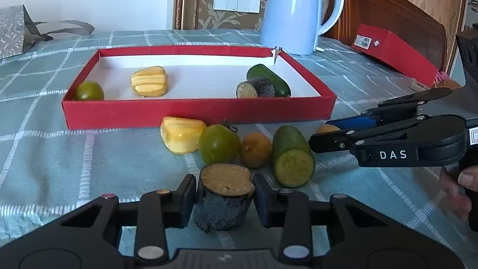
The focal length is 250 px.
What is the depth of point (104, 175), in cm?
18.0
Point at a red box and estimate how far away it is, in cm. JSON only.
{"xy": [396, 54], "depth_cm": 59.9}
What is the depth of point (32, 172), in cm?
16.3
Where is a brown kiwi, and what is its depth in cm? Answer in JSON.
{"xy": [255, 150], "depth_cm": 20.1}
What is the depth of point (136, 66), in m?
0.381
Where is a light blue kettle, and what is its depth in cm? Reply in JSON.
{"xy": [297, 9], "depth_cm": 54.1}
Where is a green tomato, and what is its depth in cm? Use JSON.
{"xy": [89, 91], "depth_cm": 24.0}
